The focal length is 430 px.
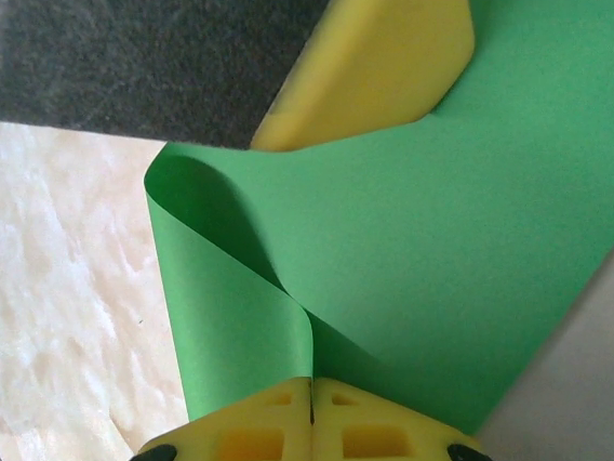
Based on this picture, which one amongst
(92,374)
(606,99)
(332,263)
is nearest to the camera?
(606,99)

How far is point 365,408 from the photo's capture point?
2.95 inches

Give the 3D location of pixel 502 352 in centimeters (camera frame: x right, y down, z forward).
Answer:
(3.4, 2.1, 7.3)

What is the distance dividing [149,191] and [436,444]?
0.091 meters

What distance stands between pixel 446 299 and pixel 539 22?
49mm

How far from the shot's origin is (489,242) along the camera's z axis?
0.074m

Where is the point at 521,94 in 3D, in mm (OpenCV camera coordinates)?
(36, -23, 71)

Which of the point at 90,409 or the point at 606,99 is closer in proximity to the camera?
the point at 606,99

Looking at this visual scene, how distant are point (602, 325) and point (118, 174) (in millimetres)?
131

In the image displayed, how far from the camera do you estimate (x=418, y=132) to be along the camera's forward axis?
0.265 feet

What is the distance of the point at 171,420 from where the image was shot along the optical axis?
0.123 metres

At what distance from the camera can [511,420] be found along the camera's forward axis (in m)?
0.073

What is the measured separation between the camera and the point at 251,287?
0.336ft

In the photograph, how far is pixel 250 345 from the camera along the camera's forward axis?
10.2 cm

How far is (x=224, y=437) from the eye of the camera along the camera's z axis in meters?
0.069

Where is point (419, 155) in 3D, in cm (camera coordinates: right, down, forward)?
(2.1, -1.4, 8.1)

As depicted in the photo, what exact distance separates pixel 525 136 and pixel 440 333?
3.8cm

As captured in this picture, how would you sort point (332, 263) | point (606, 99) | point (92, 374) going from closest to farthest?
point (606, 99)
point (332, 263)
point (92, 374)

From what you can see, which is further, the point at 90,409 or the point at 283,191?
the point at 90,409

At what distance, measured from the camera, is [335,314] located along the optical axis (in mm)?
91

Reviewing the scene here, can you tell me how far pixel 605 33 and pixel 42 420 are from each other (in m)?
0.213

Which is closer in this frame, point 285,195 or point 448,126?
point 448,126

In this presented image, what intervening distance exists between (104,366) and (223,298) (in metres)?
0.067
